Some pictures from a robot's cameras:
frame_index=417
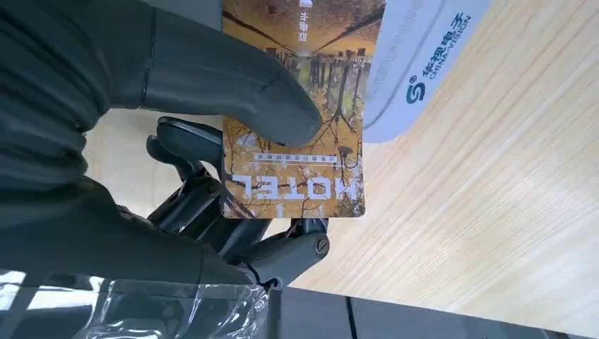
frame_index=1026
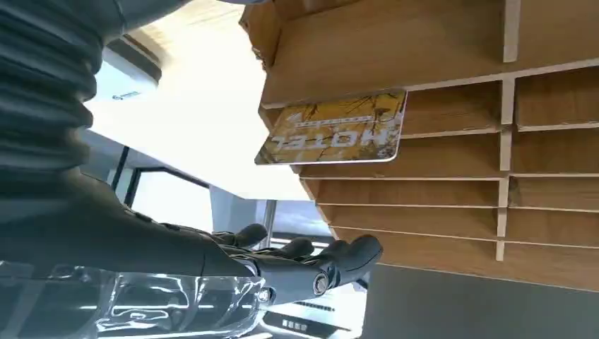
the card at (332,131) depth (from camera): 0.112 m
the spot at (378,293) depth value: 0.296 m
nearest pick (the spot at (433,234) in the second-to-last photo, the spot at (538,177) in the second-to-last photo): the spot at (538,177) in the second-to-last photo
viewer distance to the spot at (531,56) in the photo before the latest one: 0.122 m
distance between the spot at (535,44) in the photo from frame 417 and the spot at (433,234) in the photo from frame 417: 0.114 m
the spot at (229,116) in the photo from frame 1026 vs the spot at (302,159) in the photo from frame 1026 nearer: the spot at (302,159) in the photo from frame 1026
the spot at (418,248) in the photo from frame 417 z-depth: 0.198 m
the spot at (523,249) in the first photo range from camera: 0.201 m
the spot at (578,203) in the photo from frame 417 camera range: 0.174 m
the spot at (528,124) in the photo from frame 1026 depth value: 0.109 m
